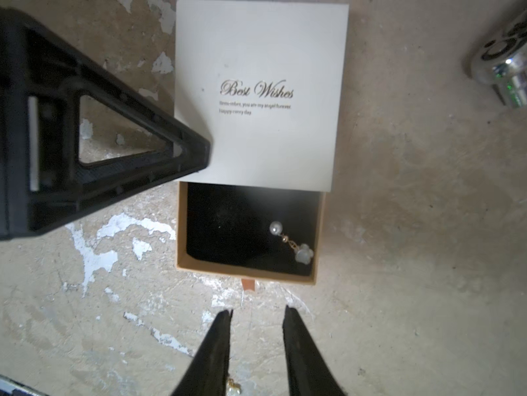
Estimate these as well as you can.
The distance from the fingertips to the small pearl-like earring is 0.060 metres.
